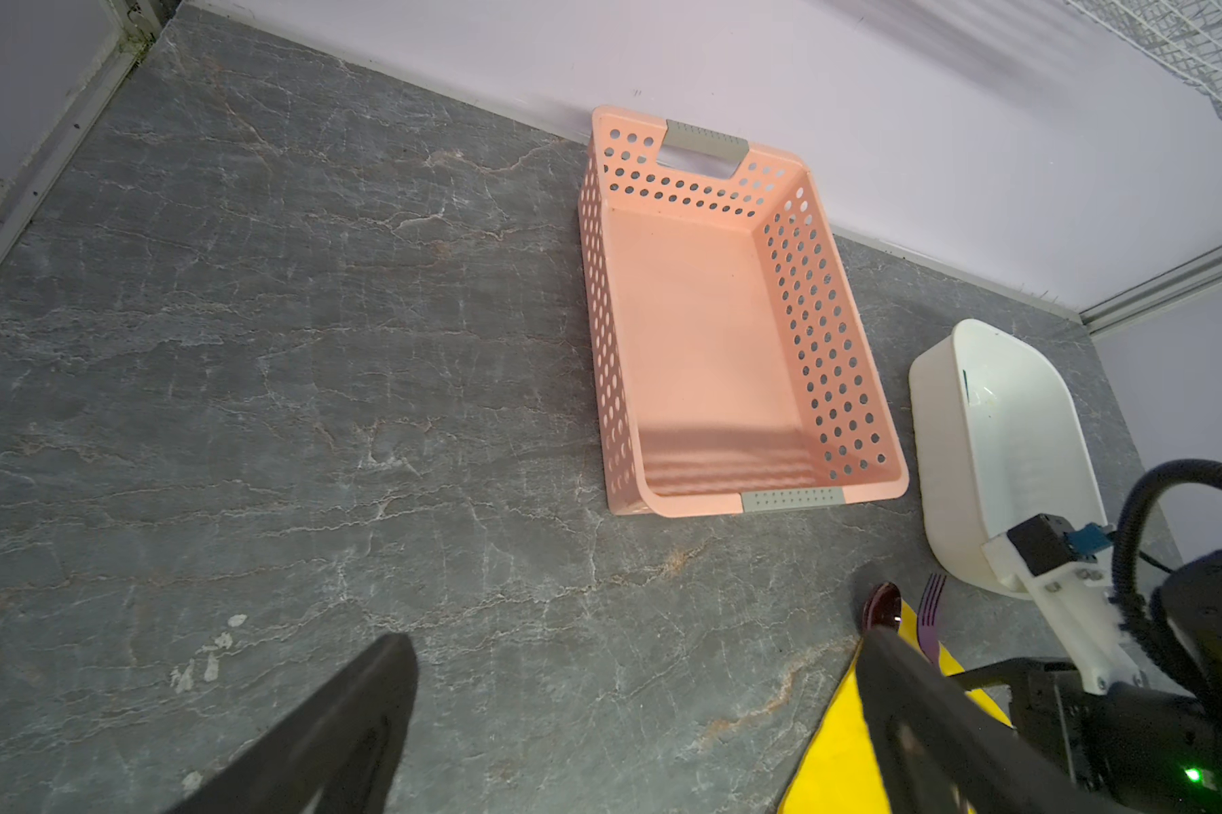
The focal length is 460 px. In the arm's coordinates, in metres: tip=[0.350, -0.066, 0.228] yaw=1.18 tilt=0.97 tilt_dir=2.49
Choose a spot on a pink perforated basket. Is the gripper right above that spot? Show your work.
Pink perforated basket: at (743, 411)
Spot straight below the gripper: (497, 649)
Error right in the image: about 0.186 m
Error up in the image: about 0.170 m
Image right, in the arm's axes = (cos(yaw), sin(yaw)) = (cos(1.18), sin(1.18)) = (0.381, 0.925)
Image up, in the arm's axes = (-sin(yaw), cos(yaw)) = (-0.925, 0.381)
Move = error right * image right + error up * image up = 0.186 * (0.381, 0.925) + 0.170 * (-0.925, 0.381) = (-0.086, 0.237) m
Target = tip + move = (0.350, -0.066) + (-0.086, 0.237) = (0.264, 0.171) m
Distance to move = sqrt((-0.086)^2 + 0.237^2) = 0.252 m
Lined up (within 0.02 m)? 0.252 >= 0.02, so no
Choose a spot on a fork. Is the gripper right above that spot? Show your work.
Fork: at (938, 586)
Spot straight below the gripper: (497, 649)
Error right in the image: about 0.377 m
Error up in the image: about 0.043 m
Image right, in the arm's axes = (cos(yaw), sin(yaw)) = (cos(1.18), sin(1.18)) = (0.381, 0.925)
Image up, in the arm's axes = (-sin(yaw), cos(yaw)) = (-0.925, 0.381)
Move = error right * image right + error up * image up = 0.377 * (0.381, 0.925) + 0.043 * (-0.925, 0.381) = (0.104, 0.365) m
Target = tip + move = (0.350, -0.066) + (0.104, 0.365) = (0.454, 0.299) m
Distance to move = sqrt(0.104^2 + 0.365^2) = 0.380 m
Lined up (within 0.02 m)? 0.380 >= 0.02, so no
